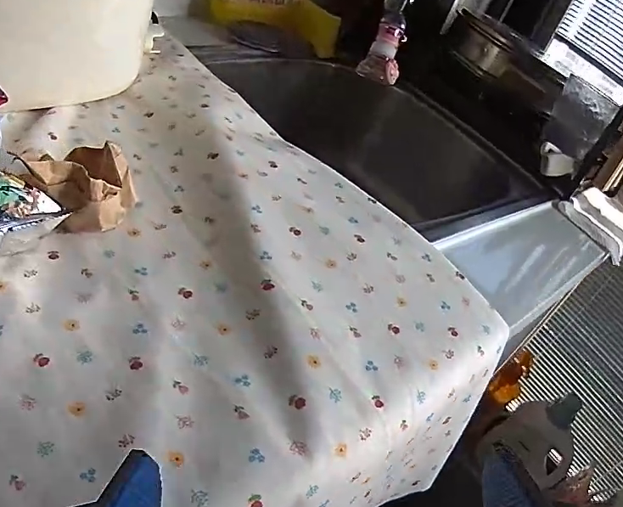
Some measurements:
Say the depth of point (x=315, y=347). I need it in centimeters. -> 26.9 centimetres
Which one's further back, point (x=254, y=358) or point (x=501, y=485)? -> Point (x=254, y=358)
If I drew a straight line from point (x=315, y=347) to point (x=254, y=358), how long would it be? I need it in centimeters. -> 3.3 centimetres
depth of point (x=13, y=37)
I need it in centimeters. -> 30.8 centimetres
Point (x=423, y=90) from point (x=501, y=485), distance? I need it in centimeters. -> 66.9 centimetres
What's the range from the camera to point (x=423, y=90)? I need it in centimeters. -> 69.2 centimetres
